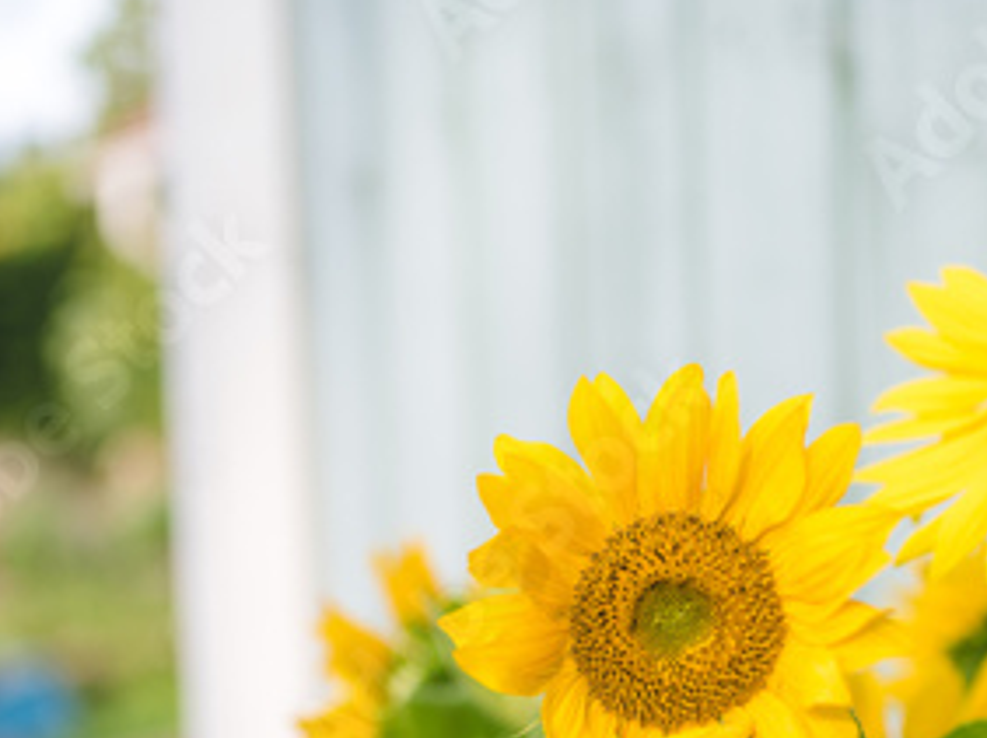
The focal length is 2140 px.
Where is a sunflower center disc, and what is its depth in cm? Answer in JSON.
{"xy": [677, 620], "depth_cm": 63.4}
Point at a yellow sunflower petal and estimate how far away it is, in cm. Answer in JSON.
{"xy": [607, 442], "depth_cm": 62.1}
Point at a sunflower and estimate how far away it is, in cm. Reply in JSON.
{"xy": [677, 613], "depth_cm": 63.3}
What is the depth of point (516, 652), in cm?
62.6
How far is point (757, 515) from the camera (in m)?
0.629
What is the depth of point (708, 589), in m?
0.632
